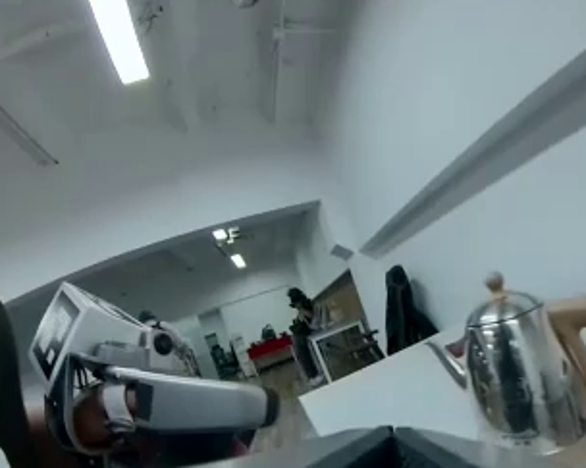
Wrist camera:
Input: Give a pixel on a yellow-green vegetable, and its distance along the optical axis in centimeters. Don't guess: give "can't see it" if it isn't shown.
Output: can't see it
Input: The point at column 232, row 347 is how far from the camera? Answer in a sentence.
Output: Relative to the camera, the point at column 232, row 347 sits at a depth of 471.2 centimeters.
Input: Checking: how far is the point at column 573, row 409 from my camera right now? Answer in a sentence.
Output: The estimated depth of the point at column 573, row 409 from the camera is 15.6 centimeters.
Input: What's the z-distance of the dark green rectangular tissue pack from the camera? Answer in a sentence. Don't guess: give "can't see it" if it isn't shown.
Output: can't see it
